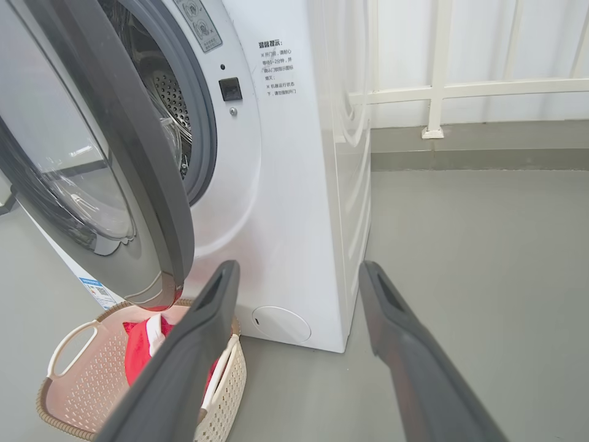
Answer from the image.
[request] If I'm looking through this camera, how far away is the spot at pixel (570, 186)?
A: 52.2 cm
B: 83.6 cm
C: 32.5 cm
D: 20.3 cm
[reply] B
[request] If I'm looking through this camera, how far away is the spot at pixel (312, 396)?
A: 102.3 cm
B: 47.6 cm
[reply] B
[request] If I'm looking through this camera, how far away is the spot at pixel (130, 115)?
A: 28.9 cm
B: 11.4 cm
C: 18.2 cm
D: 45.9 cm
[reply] C
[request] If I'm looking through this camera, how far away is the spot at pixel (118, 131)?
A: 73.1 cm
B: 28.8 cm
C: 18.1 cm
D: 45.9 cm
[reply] C
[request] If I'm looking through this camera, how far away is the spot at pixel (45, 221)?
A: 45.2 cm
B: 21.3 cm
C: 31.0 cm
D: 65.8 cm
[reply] A
